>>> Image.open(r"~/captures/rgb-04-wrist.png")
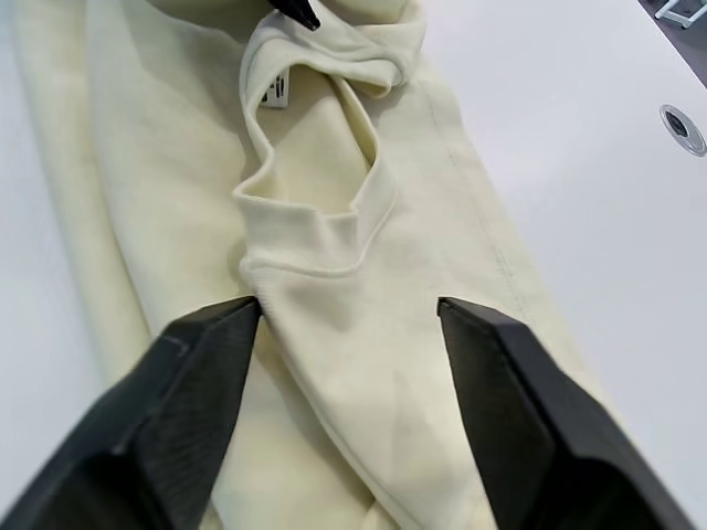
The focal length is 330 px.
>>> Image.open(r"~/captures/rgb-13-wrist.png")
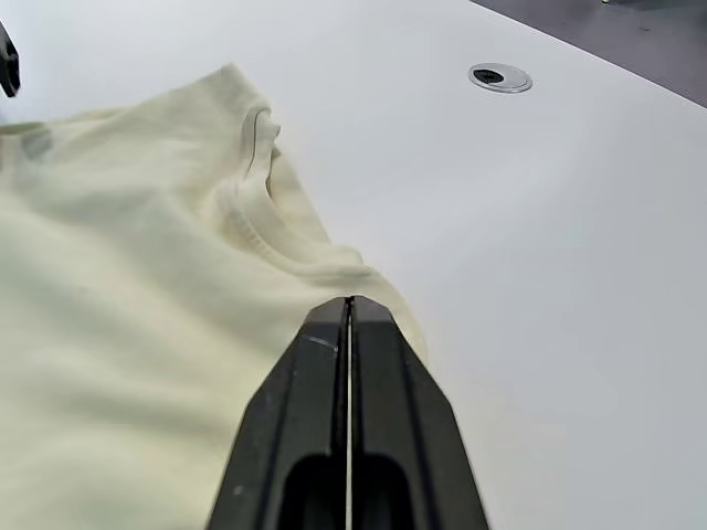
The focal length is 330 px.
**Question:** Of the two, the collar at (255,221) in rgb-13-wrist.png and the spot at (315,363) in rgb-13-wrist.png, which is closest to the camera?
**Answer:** The spot at (315,363) in rgb-13-wrist.png

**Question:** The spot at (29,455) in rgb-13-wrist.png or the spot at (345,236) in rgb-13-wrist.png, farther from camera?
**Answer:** The spot at (345,236) in rgb-13-wrist.png

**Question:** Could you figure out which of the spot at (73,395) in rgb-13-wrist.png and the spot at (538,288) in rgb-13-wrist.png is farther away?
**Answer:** The spot at (538,288) in rgb-13-wrist.png

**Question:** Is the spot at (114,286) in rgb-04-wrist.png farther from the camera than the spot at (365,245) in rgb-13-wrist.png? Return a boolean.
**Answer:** False

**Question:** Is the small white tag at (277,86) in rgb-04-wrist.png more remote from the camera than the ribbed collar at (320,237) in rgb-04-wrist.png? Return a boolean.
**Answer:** True

